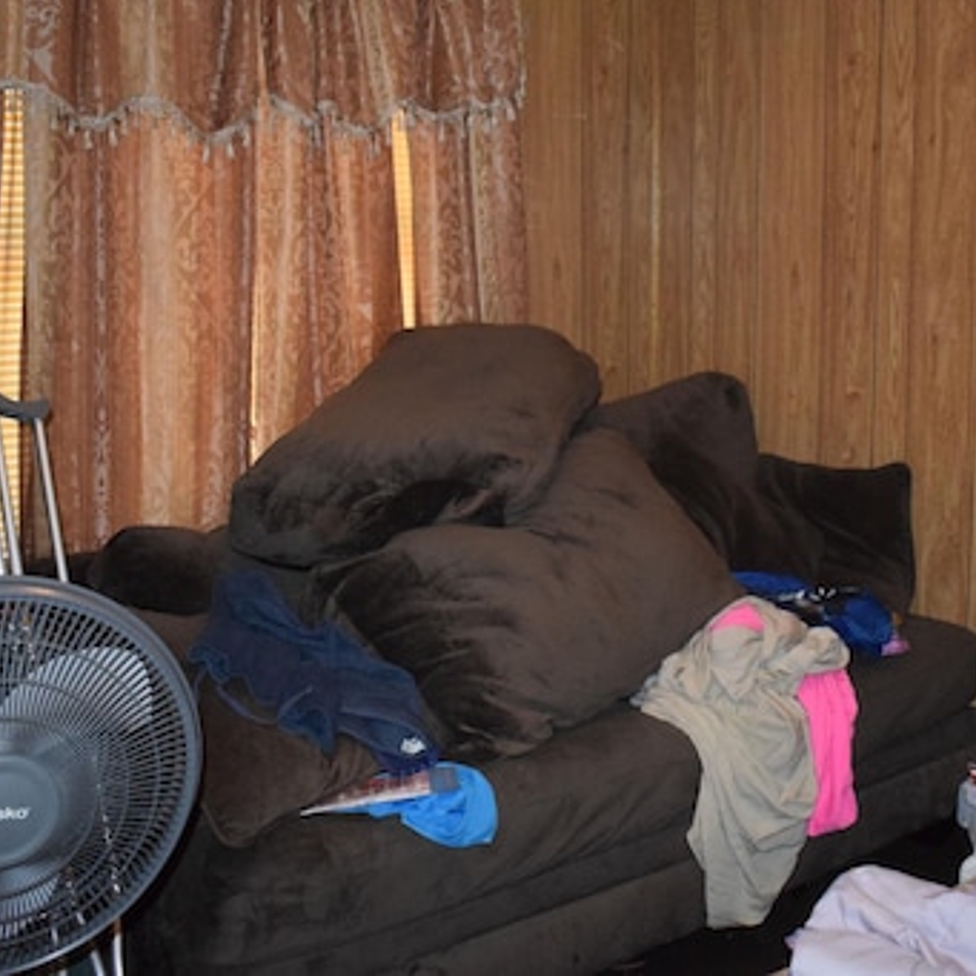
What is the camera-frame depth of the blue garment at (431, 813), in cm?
239.1
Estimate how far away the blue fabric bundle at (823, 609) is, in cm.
327.3
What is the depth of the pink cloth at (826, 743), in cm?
288.5
